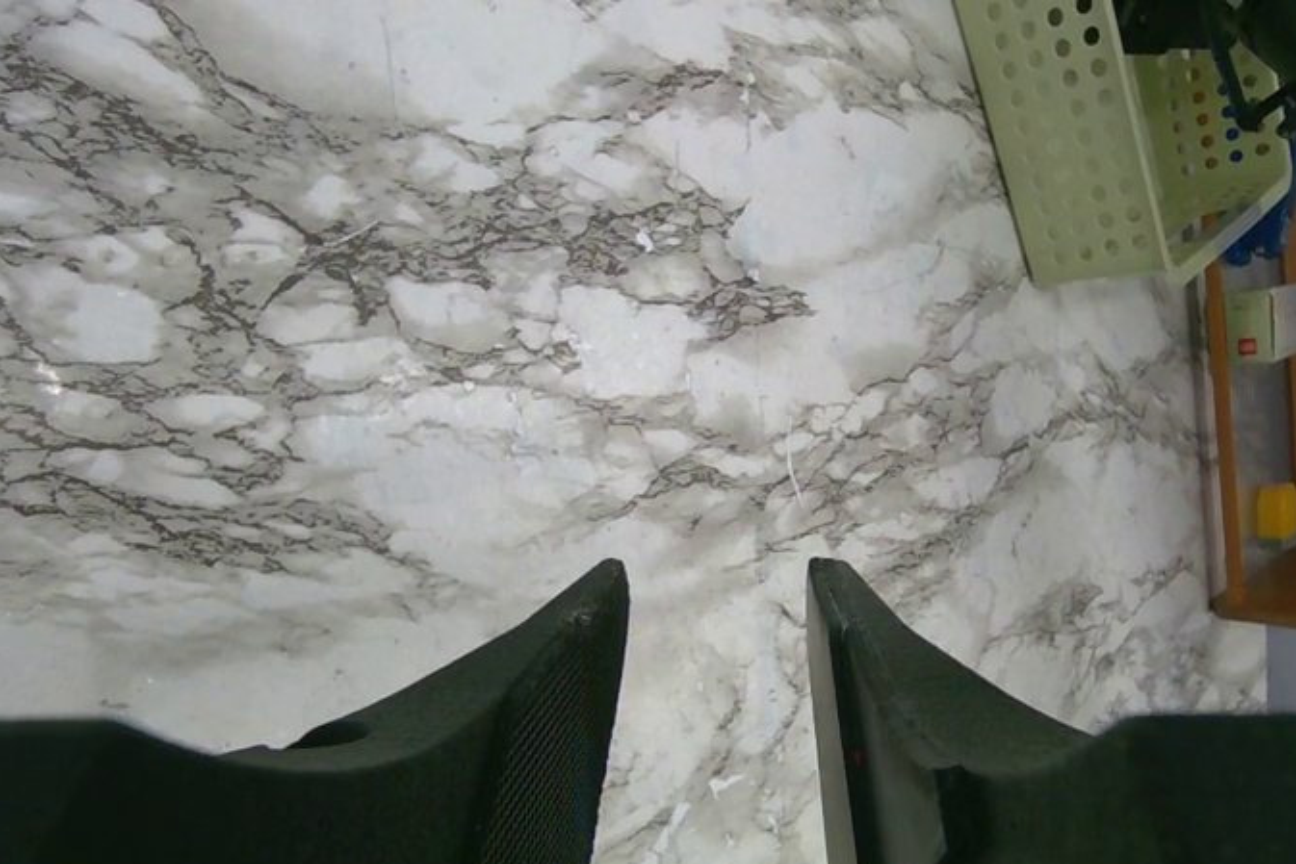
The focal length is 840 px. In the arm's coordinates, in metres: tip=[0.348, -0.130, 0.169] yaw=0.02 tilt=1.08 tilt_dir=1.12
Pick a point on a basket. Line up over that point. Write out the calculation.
Basket: pixel (1131, 162)
Spot straight below the gripper: (417, 542)
Gap right in the picture ≈ 0.318 m
Gap up in the picture ≈ 0.181 m
Picture right, in the arm's axes = (cos(yaw), sin(yaw)) = (cos(0.02), sin(0.02)) = (1.000, 0.020)
Picture up, in the arm's axes = (-sin(yaw), cos(yaw)) = (-0.020, 1.000)
Move = gap right × picture right + gap up × picture up = 0.318 × (1.000, 0.020) + 0.181 × (-0.020, 1.000) = (0.314, 0.187) m
New position = tip + move = (0.348, -0.130) + (0.314, 0.187) = (0.662, 0.057) m
Length of the move = √(0.314² + 0.187²) = 0.365 m
Lined up before moving (within 0.02 m)? 0.365 ≥ 0.02, so no
